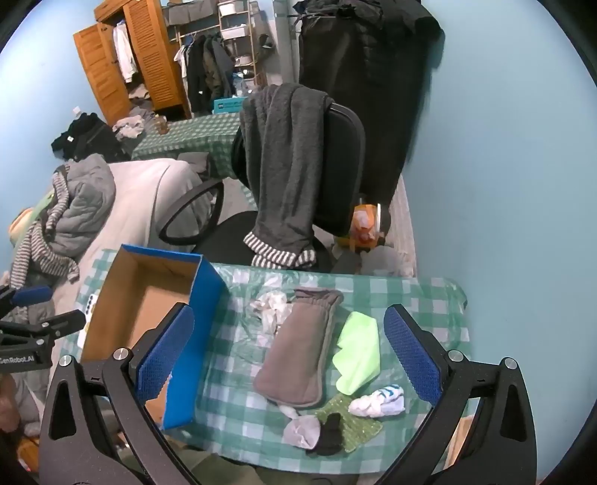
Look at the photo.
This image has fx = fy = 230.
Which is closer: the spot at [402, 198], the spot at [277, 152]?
spot at [277, 152]
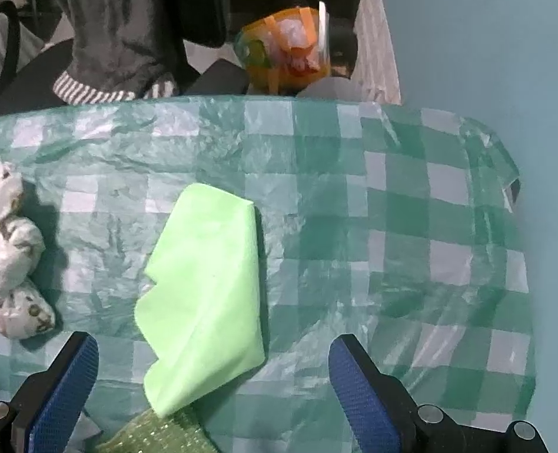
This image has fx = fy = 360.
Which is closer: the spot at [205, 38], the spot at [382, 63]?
spot at [205, 38]
